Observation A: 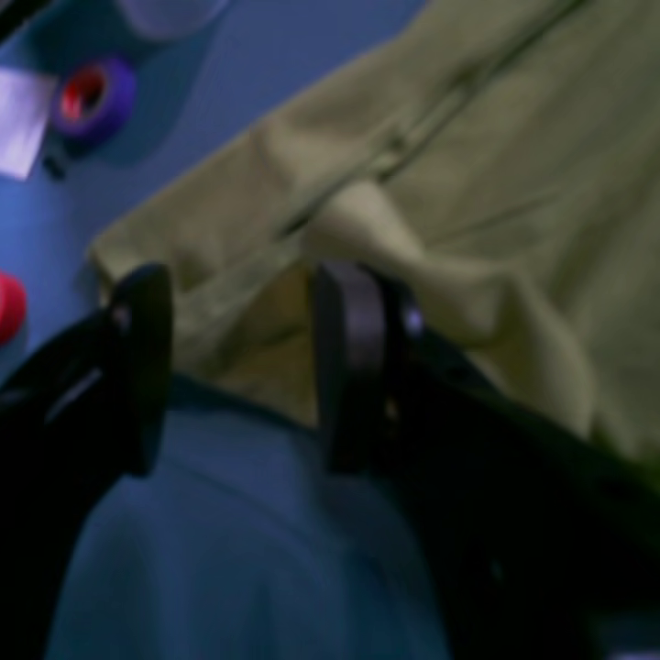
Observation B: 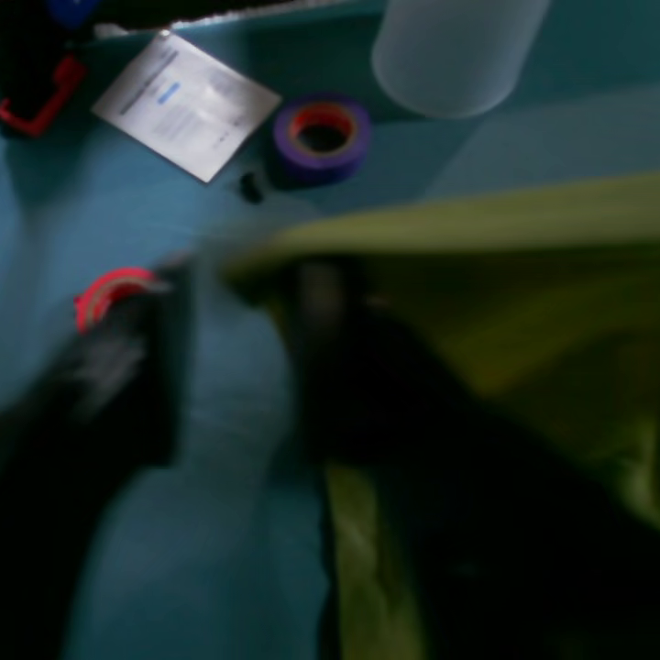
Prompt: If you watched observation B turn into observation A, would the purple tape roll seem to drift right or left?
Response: left

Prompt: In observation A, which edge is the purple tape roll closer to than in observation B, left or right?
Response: left

